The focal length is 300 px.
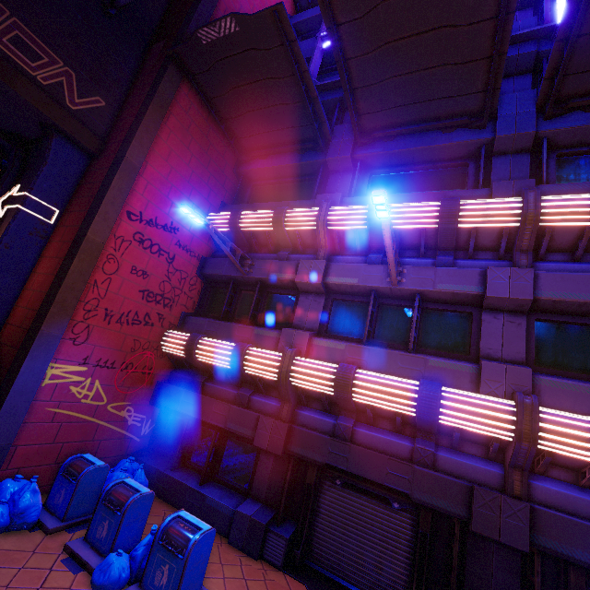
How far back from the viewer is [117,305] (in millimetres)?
8516

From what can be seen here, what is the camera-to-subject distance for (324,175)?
35.9 ft

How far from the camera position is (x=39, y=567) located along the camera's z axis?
202 inches

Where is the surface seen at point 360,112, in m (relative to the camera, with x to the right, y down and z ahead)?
(2.11, -5.83, 9.45)

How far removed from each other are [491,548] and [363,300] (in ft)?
19.3

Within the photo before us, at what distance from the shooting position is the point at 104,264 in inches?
319

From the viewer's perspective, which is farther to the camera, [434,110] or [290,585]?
[434,110]

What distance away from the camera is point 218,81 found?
968 cm

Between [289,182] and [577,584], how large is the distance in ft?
41.6

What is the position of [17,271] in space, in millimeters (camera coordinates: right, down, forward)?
(-7641, -646, 8109)

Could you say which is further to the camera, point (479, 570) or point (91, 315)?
point (91, 315)

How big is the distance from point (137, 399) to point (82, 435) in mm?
1646

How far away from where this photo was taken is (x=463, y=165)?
29.7ft

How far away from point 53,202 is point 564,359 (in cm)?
1389

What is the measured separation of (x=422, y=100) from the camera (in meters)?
8.59

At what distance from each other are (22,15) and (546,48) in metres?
14.4

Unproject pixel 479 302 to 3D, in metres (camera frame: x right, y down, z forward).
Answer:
(4.55, 0.19, 7.26)

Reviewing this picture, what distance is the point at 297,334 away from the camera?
843cm

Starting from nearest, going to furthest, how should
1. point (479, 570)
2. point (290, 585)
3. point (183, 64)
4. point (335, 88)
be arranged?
point (479, 570)
point (290, 585)
point (183, 64)
point (335, 88)

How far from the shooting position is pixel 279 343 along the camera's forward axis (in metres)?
8.55

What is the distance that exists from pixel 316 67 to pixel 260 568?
16748 millimetres

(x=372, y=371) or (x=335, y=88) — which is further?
(x=335, y=88)

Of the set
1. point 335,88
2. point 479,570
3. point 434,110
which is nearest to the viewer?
point 479,570
